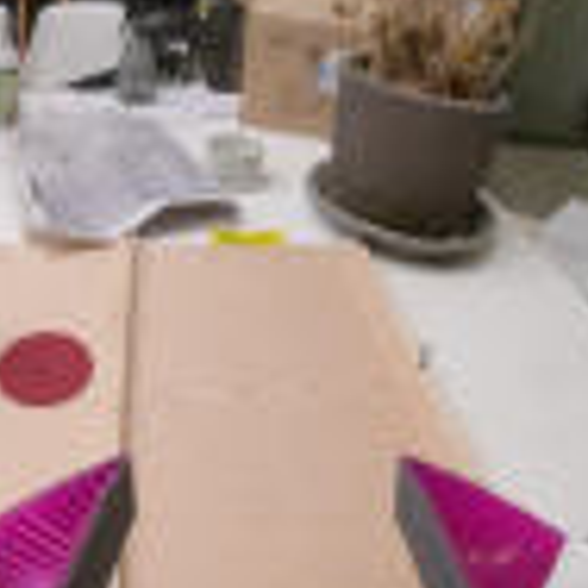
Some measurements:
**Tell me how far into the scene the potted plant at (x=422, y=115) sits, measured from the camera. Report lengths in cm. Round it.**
about 58cm

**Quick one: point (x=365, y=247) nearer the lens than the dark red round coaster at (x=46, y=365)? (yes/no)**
no

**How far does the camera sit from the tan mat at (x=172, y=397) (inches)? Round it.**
about 18in

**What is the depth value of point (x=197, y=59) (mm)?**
about 1944mm

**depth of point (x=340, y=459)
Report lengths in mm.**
about 419mm

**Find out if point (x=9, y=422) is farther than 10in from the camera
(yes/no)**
yes

